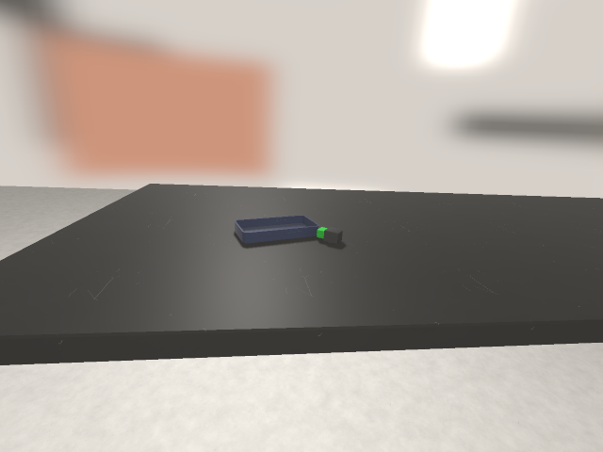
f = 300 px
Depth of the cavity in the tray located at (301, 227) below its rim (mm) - 15 mm
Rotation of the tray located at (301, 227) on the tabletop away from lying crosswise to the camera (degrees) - 25°
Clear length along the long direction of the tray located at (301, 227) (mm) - 129 mm
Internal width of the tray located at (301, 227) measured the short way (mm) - 65 mm
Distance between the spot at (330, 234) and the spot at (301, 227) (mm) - 50 mm
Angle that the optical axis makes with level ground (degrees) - 18°
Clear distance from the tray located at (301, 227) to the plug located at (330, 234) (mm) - 6 mm
